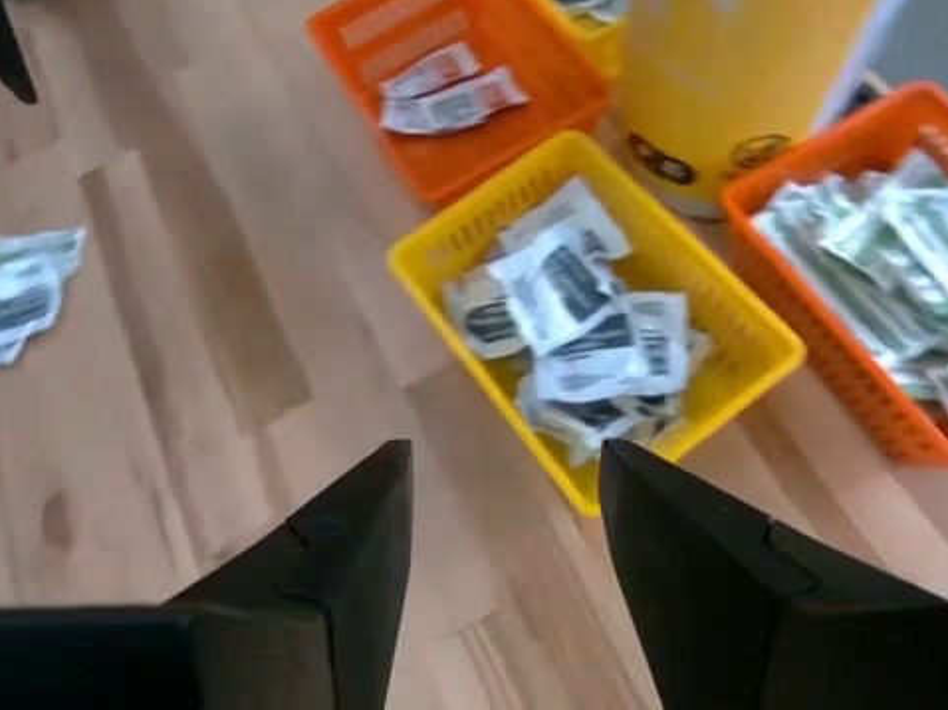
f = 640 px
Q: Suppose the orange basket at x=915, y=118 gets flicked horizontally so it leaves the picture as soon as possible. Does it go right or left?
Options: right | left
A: right
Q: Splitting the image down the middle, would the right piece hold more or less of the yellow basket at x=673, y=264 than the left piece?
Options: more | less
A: more
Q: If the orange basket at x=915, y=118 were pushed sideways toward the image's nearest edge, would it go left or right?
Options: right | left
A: right
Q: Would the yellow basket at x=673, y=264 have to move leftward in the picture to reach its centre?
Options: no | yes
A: yes
